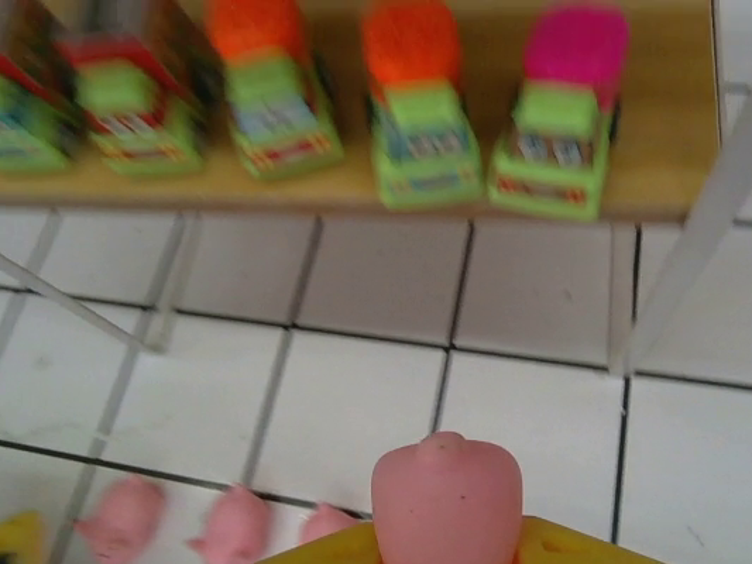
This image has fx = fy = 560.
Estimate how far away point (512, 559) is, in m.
0.081
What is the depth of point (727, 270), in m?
0.317
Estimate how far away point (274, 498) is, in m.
0.309
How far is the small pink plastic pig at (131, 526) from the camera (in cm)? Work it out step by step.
Real span ≈ 3.5 cm
Opposite edges: (102, 498), (149, 543)
Apparent span = √((149 − 102)² + (543 − 498)²) = 65 px
Depth = focal length × real span ÷ apparent span = 560 × 3.5 ÷ 65 = 30.2 cm
